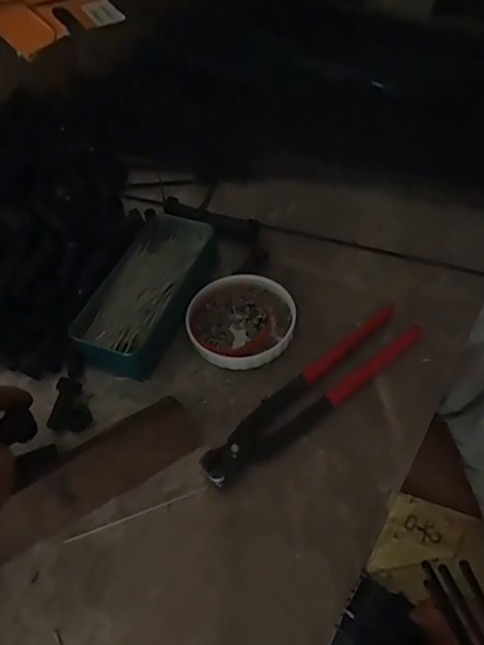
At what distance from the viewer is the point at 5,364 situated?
16.18 inches

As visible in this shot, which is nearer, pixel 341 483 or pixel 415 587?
pixel 341 483

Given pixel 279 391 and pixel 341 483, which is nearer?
pixel 341 483

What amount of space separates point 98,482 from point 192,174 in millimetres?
341

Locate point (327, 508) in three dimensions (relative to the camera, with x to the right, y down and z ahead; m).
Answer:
(0.056, 0.121, 0.330)

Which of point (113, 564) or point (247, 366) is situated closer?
point (113, 564)

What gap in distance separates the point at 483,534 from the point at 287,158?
91.0cm

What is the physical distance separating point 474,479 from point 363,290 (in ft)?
2.675

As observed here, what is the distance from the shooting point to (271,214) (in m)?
0.518

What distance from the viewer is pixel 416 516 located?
1.075 meters

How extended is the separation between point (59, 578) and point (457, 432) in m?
0.946

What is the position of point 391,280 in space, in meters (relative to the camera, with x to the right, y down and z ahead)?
(0.134, -0.038, 0.455)

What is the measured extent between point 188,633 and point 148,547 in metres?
0.056

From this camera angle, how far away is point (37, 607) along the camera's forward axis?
0.306 metres

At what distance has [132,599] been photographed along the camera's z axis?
0.306 metres

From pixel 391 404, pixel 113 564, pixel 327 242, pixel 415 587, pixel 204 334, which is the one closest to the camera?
pixel 113 564

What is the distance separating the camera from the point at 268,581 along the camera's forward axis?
0.996 feet

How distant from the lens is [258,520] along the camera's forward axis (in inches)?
12.88

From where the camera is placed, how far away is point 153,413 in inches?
14.62

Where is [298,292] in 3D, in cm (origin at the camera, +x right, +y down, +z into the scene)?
(4.9, -2.6, 44.4)

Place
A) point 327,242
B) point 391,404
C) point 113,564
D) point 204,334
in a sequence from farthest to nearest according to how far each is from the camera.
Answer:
1. point 327,242
2. point 204,334
3. point 391,404
4. point 113,564

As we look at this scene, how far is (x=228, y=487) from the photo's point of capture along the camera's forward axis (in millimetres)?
342

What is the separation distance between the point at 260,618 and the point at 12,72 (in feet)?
2.226
